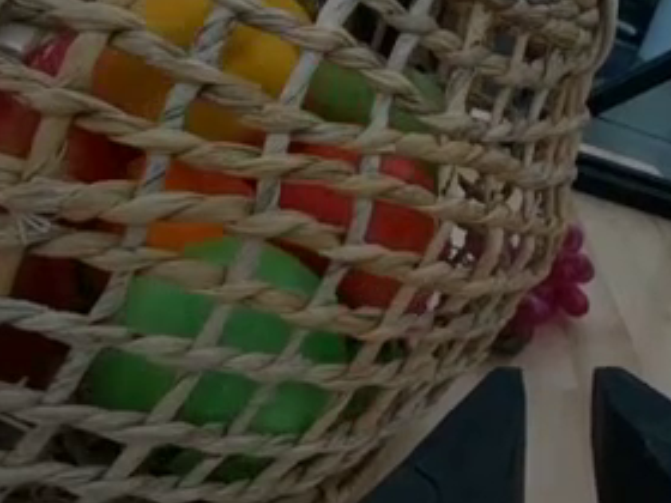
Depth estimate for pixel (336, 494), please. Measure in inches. 11.4 in.
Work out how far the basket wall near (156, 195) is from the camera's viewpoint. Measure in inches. 7.8 in.
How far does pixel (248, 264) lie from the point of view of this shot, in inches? 8.4 in.
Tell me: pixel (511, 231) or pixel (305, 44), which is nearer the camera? Pixel (305, 44).
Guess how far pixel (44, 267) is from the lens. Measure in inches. 8.2 in.
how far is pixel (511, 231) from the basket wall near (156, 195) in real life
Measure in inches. 4.8 in.
